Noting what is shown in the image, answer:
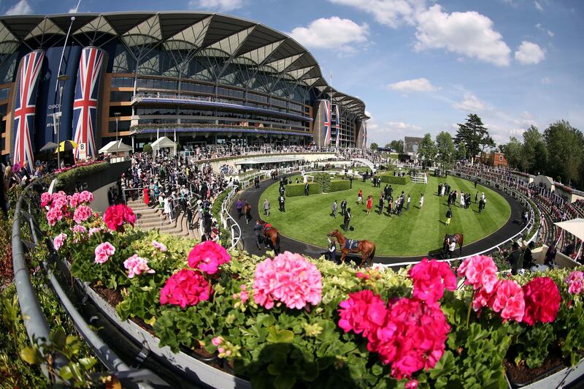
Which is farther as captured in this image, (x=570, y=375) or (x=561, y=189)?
(x=561, y=189)

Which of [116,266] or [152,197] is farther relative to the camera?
[152,197]

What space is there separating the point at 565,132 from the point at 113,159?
69714mm

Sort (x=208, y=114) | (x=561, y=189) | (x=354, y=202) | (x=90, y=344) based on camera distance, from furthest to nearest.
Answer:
(x=208, y=114)
(x=561, y=189)
(x=354, y=202)
(x=90, y=344)

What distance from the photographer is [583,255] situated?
14.5 meters

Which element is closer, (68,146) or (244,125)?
(68,146)

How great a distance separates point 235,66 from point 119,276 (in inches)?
2689

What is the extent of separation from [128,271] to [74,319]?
6.54ft

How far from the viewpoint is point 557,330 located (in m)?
3.88

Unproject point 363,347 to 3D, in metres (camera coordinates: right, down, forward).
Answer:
(0.61, 1.29, 2.53)

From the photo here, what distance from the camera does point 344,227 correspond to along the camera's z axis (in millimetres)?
19359

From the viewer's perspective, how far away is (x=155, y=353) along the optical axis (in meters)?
3.30

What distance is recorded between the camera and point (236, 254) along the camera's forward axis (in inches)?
196

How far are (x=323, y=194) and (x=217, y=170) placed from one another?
53.8ft

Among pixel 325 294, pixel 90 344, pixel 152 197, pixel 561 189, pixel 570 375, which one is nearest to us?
pixel 90 344

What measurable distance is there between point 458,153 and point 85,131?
78284 mm

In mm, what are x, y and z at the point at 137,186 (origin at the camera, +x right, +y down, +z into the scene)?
(-9926, -540, 19328)

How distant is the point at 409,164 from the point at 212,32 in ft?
141

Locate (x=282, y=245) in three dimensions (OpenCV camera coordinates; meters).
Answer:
(-0.51, 2.81, 16.66)

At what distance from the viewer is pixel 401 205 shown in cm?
2242

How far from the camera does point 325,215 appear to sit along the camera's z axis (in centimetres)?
2192

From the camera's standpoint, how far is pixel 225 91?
63.6 meters

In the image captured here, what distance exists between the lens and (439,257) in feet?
50.1
